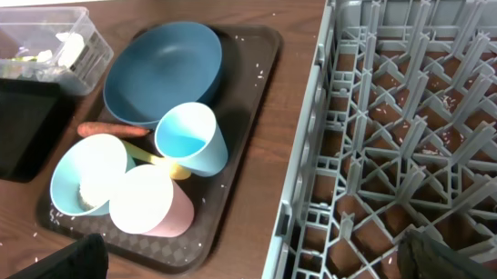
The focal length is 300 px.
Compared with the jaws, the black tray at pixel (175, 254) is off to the left.
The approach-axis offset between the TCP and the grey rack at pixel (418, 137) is 20.3 cm.
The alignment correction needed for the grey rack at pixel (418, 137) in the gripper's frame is 17.1 cm to the right and 4.1 cm down.
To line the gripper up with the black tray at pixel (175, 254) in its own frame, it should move 9.0 cm to the left and 20.1 cm down.
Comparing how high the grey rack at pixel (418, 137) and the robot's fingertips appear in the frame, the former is higher.
